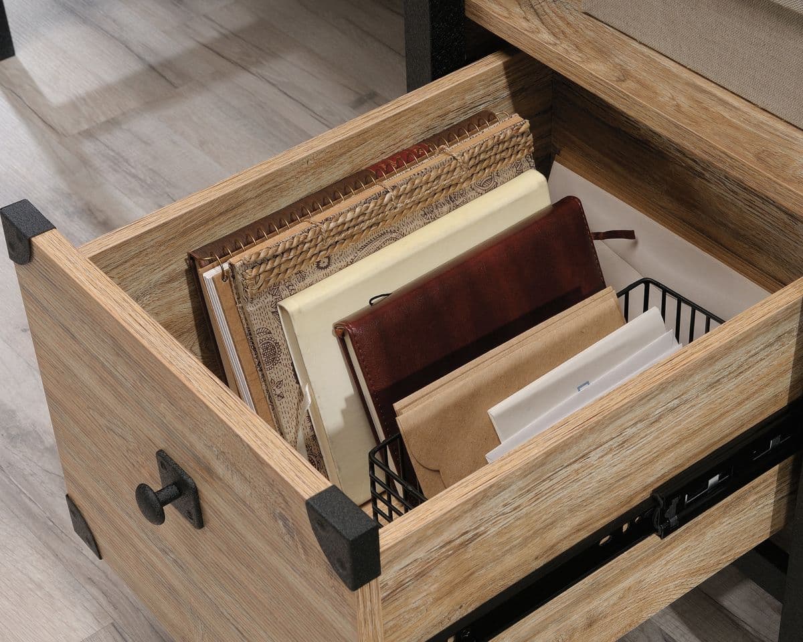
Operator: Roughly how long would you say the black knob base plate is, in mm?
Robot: Roughly 56mm
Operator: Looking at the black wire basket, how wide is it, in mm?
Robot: Roughly 276mm
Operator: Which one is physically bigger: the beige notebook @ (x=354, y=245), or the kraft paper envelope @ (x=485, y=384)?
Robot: The beige notebook
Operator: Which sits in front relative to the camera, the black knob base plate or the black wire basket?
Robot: The black knob base plate
